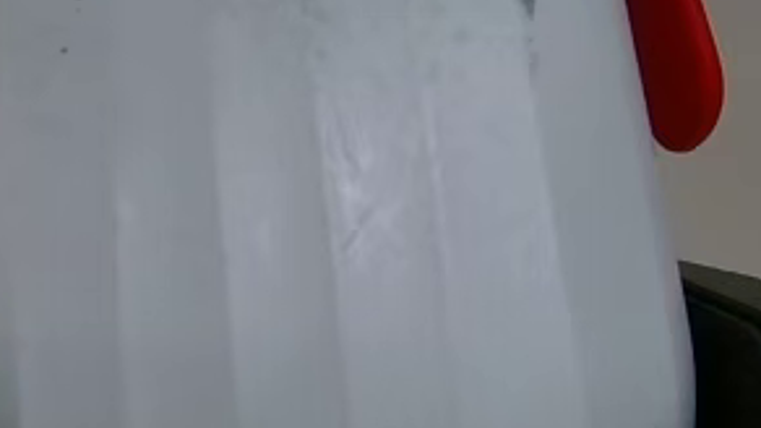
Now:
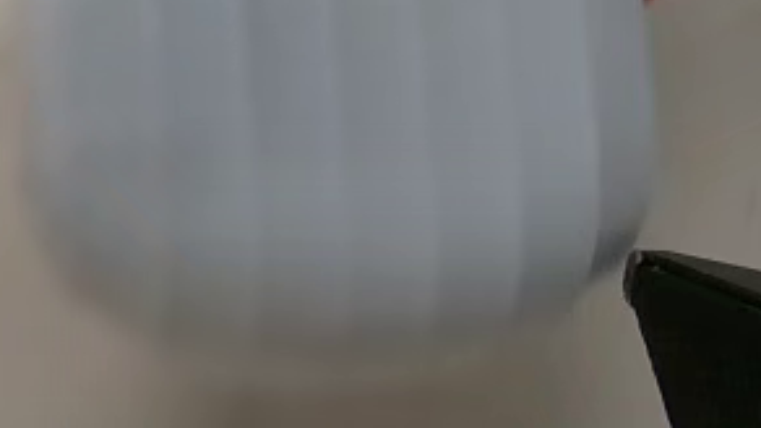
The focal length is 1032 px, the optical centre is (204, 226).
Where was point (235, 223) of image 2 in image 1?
moved
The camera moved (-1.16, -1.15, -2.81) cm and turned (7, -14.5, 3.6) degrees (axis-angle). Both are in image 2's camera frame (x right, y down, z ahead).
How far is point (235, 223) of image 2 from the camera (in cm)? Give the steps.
In image 1: it moved, so can't triangulate
Depth by eye: about 9.5 cm
